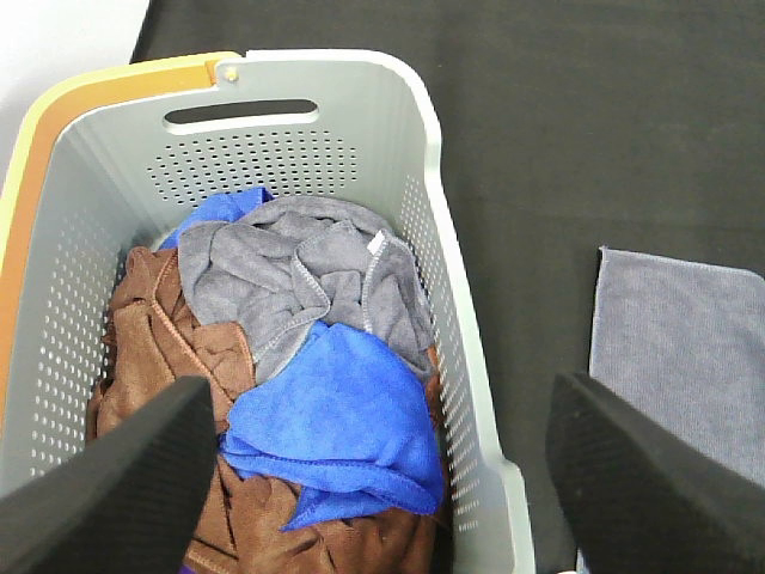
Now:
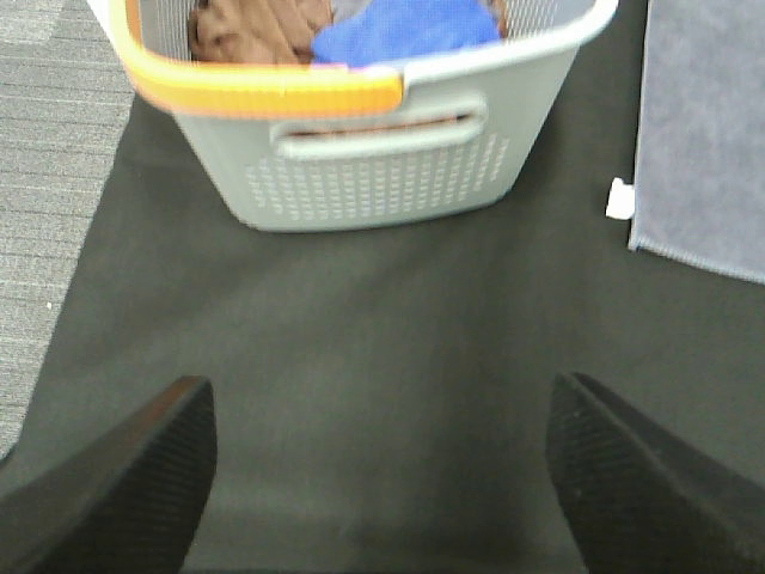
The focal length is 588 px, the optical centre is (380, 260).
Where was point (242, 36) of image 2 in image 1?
hidden
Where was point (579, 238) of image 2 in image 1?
out of view
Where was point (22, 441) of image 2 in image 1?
out of view
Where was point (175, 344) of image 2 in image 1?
out of view
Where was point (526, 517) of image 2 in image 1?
out of view
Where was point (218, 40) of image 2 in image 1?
hidden
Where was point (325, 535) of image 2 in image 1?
out of view
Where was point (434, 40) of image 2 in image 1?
[358, 430]
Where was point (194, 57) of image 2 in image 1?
hidden
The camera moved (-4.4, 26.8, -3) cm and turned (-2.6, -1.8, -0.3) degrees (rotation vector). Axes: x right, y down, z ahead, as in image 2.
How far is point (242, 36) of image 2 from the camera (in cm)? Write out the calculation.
In image 1: hidden, so can't triangulate
Depth by eye ≈ 43.0 cm
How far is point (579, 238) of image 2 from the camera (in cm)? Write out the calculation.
In image 1: out of view, so can't triangulate
Depth by eye ≈ 45.7 cm
